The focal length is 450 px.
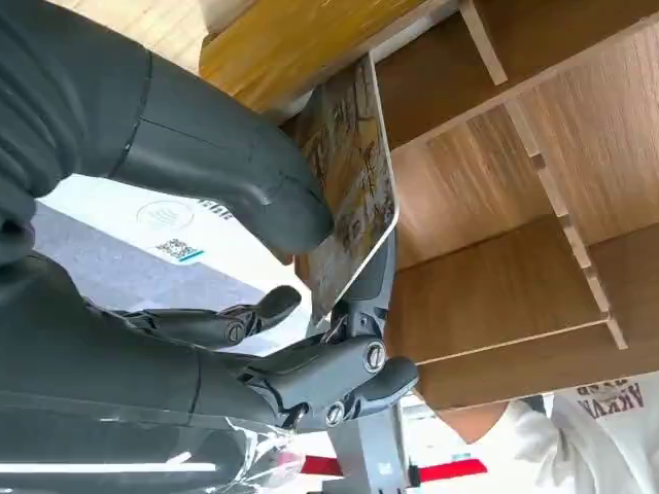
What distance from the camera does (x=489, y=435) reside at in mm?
670

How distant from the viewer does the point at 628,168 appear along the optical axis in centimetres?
18.5

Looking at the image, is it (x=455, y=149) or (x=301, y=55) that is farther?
(x=455, y=149)

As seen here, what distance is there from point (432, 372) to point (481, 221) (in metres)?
0.083

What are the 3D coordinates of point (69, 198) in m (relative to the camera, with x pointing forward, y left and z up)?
(0.235, 0.135, 0.026)

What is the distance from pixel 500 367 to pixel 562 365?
0.028 m

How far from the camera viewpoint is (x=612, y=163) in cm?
18.5

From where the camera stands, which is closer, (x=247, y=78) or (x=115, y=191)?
(x=247, y=78)

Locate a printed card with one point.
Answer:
(354,185)

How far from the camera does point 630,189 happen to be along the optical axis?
0.192 metres

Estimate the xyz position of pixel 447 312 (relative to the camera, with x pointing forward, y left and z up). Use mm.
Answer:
(213, -57, -32)

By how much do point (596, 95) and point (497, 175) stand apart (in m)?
0.048

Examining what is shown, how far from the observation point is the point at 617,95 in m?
0.166

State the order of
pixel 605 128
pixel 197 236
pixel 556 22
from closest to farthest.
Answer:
pixel 556 22
pixel 605 128
pixel 197 236

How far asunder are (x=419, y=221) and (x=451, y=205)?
1.8 centimetres

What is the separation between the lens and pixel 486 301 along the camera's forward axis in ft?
0.673

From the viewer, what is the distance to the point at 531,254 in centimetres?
20.2

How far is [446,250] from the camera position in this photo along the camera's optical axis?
228 mm
